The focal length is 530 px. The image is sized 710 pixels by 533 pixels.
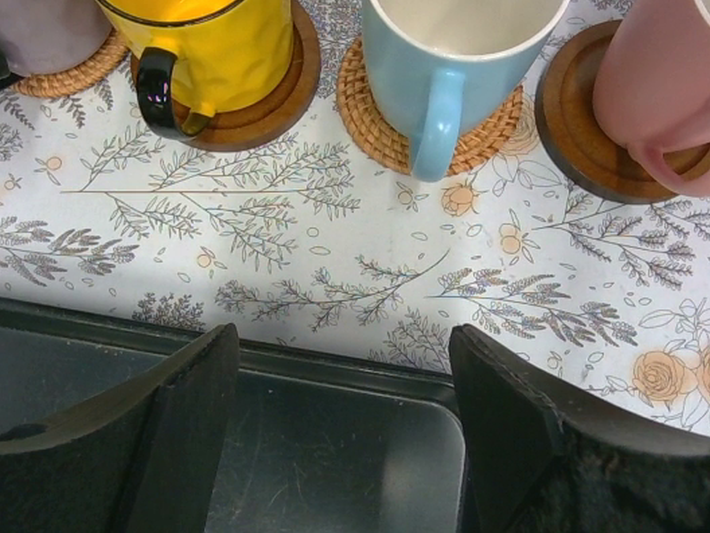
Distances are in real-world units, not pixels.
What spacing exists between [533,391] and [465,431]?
0.043 metres

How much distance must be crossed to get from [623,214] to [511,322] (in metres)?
0.090

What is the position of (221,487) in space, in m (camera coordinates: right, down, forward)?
(-0.068, 0.113, 0.266)

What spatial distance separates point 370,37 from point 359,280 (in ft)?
0.405

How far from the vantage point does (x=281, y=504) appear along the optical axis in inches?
10.41

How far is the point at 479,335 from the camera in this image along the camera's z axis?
0.436ft

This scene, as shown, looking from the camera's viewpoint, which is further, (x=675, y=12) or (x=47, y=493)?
(x=675, y=12)

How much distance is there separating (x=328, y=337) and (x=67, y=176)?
0.577ft

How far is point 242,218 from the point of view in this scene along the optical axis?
0.965 feet

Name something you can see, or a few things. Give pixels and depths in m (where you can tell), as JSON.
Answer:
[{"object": "yellow cup", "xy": [199, 18]}, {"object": "tan woven coaster", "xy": [67, 76], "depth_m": 0.305}]

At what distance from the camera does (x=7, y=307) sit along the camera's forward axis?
0.258m

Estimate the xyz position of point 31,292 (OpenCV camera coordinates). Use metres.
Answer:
(-0.178, 0.014, 0.285)

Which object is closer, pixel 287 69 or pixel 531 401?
pixel 531 401

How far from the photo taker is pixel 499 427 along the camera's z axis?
10.4 centimetres

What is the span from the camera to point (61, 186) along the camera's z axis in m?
0.297

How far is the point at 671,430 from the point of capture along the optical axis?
77 millimetres

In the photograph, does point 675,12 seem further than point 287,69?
No

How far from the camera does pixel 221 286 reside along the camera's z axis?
28.6cm
